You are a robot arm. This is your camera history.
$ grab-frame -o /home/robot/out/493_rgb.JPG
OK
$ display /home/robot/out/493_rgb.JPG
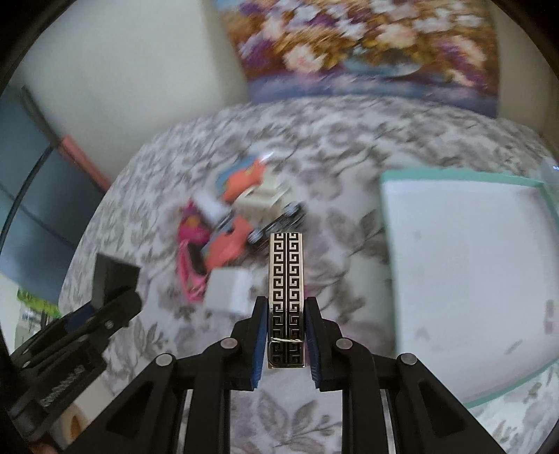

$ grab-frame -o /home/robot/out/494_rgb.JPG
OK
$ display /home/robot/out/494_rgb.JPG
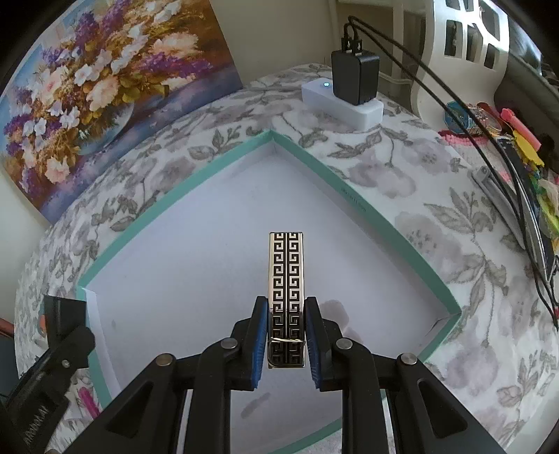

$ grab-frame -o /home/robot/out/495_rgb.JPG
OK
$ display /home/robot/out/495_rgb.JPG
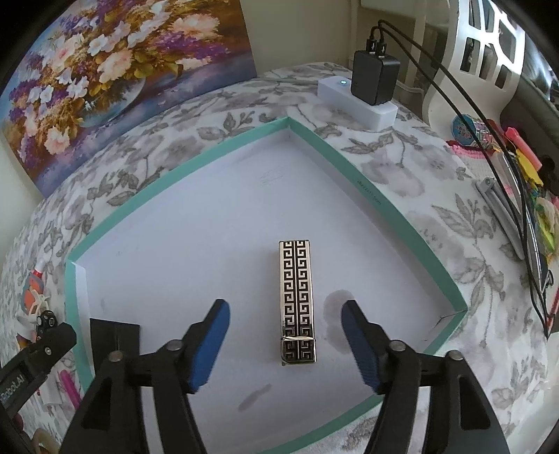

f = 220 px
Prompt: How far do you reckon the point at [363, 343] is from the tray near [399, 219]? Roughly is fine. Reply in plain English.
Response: 9 centimeters or so.

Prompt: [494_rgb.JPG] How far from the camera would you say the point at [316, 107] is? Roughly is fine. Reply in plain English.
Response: Estimated at 25 centimeters.

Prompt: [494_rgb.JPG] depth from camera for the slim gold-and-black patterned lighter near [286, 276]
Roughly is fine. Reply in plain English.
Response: Approximately 12 centimeters.

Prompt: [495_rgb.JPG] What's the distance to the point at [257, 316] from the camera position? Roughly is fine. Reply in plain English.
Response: It's 14 centimeters away.

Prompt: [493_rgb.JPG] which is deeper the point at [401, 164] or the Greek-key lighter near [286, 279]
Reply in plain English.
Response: The point at [401, 164] is further away.

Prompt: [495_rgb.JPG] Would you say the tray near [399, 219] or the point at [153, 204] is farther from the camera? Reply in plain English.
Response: The point at [153, 204] is deeper.

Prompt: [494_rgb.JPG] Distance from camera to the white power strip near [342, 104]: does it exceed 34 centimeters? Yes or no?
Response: No

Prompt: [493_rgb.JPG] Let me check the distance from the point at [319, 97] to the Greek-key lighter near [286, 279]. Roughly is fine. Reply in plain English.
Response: They're about 43 centimeters apart.

